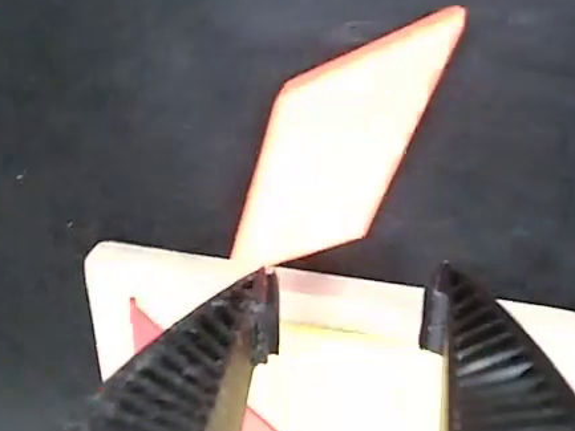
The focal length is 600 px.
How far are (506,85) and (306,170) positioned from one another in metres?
0.045

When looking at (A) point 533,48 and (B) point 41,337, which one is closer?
(A) point 533,48

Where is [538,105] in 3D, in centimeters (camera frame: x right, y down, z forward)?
(4.9, -2.2, 11.7)

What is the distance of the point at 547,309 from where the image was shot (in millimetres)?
145

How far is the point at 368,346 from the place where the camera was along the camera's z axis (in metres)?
0.154

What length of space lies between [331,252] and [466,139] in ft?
0.136

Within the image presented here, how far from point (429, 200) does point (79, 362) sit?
0.110 metres

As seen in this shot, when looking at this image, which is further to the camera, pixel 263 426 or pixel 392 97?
pixel 263 426

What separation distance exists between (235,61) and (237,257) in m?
0.049

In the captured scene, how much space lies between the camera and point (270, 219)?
0.140 m

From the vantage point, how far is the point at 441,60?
114 mm

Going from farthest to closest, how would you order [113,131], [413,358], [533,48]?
[413,358], [113,131], [533,48]

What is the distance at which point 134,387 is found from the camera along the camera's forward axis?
0.096 m

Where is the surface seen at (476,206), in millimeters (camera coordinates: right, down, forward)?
(42, -2, 131)

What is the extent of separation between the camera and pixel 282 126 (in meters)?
0.127

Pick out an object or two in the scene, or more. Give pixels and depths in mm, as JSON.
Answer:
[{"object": "orange parallelogram", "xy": [340, 150], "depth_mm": 128}]

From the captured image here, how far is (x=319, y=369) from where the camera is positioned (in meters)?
0.161

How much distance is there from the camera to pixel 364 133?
125mm
